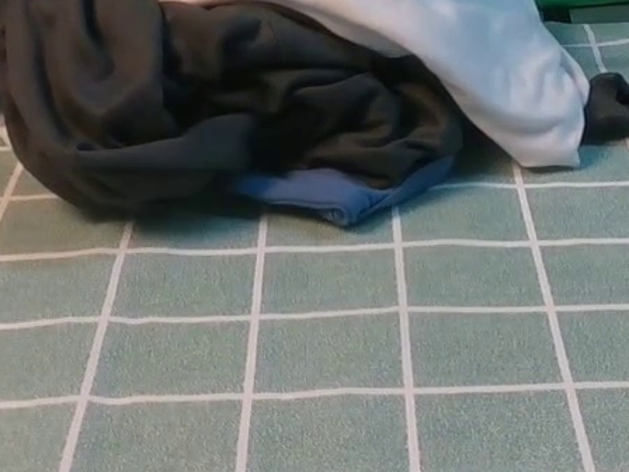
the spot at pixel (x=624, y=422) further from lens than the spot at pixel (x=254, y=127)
no
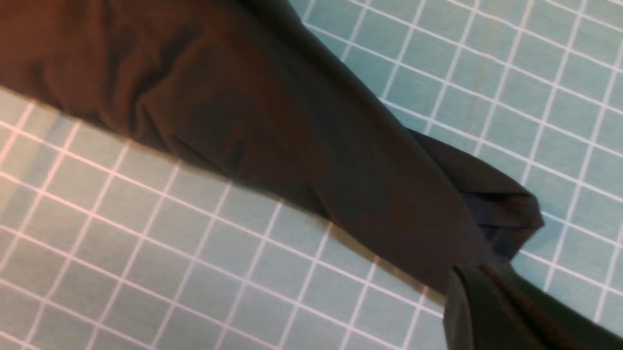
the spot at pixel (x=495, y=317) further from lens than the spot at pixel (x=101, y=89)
no
